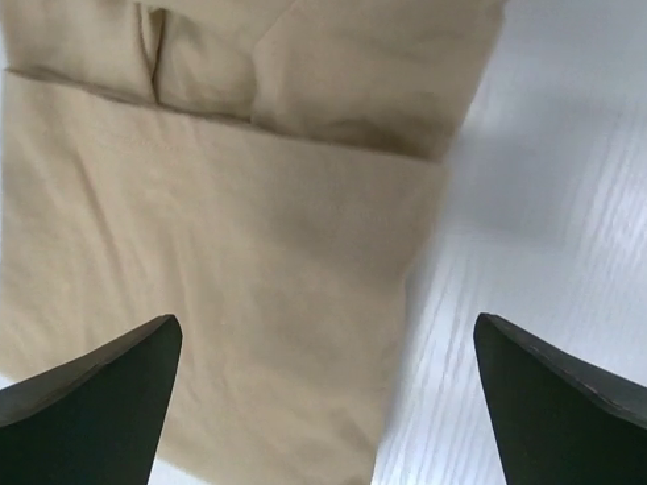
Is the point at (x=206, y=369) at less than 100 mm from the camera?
No
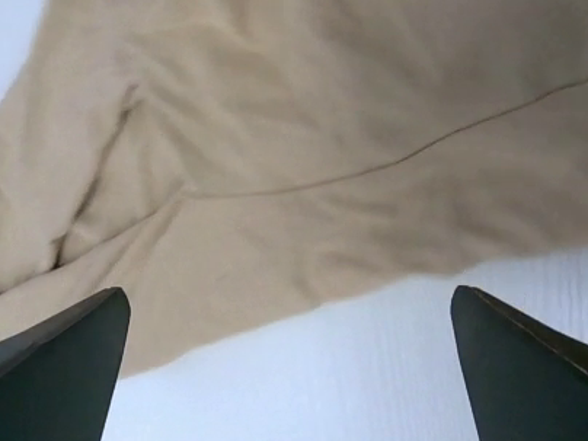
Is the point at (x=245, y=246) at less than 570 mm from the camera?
Yes
